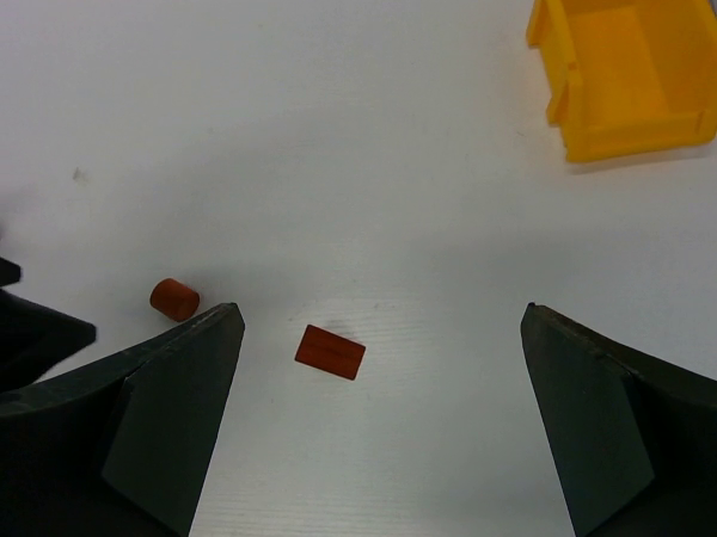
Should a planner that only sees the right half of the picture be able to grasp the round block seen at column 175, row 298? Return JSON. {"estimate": "no"}
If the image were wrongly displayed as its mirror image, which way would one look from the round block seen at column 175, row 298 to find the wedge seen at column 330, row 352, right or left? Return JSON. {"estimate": "left"}
